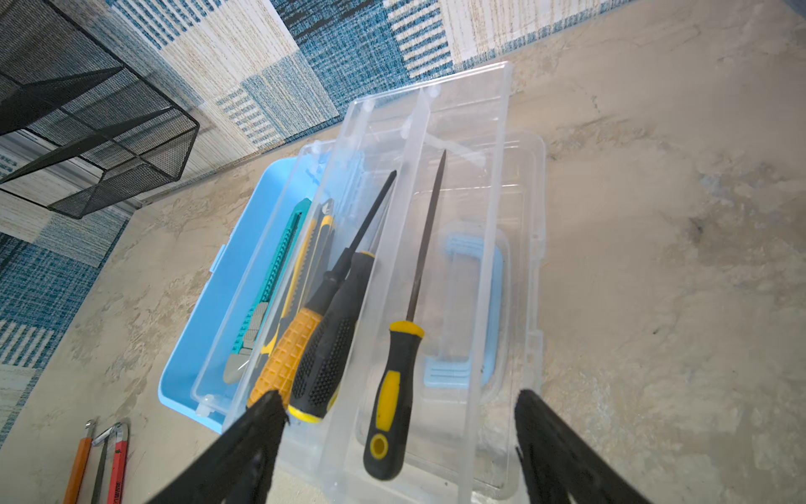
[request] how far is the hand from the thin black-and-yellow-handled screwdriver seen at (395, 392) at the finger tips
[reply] ~33 mm.
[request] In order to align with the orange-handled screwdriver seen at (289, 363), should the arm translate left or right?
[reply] Left.
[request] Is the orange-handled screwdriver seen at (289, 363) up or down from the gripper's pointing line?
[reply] Down.
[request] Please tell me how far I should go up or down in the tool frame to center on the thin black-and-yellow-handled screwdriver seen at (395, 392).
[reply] Down by 22 mm.
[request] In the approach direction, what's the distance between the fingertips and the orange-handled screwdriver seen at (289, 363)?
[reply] ~46 mm.
